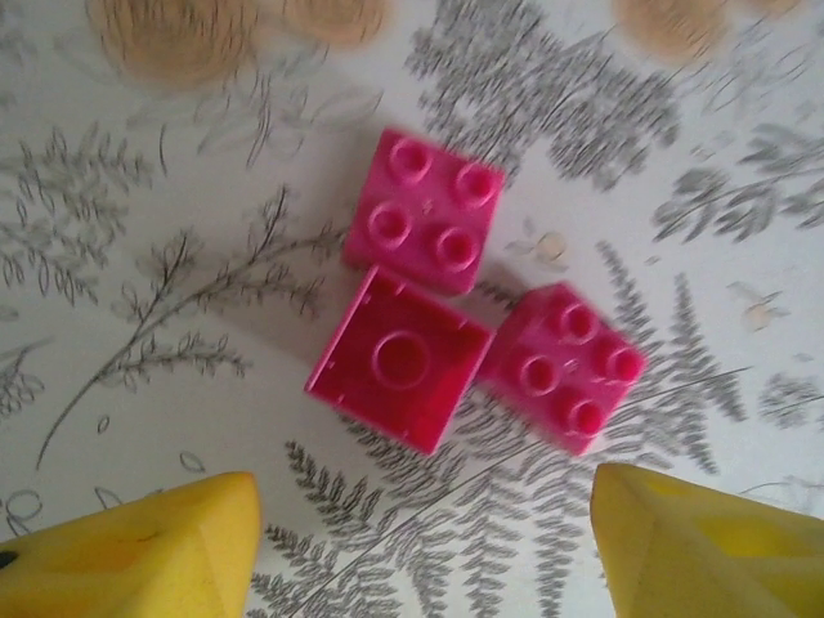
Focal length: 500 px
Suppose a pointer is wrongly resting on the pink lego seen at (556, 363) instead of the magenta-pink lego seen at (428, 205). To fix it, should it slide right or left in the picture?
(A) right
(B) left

(B)

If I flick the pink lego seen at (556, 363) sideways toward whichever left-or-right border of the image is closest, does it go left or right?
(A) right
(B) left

(A)

